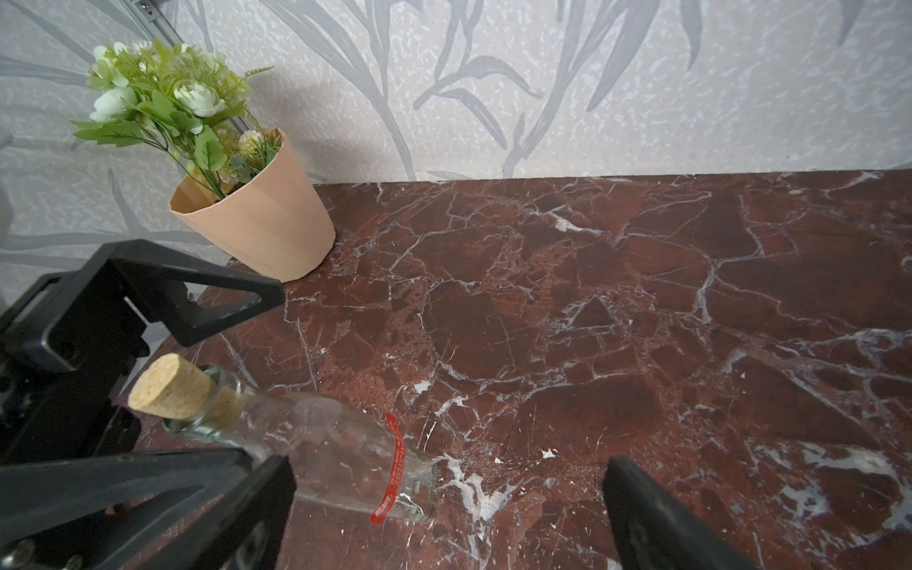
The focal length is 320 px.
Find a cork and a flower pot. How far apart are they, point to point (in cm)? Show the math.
Cork: pixel (172, 388), depth ≈ 12.7 cm
Flower pot: pixel (270, 224), depth ≈ 48.8 cm
Gap in the image plane ≈ 20.1 cm
Depth gap = 48.8 − 12.7 = 36.1 cm
Straight-line distance = √(gap in the image plane² + depth gap²) = √(20.1² + 36.1²) = 41.3 cm
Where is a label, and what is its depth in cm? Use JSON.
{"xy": [394, 489], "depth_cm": 22.1}
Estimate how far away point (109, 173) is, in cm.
57.1
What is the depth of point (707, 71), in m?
0.39
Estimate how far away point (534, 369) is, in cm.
37.0
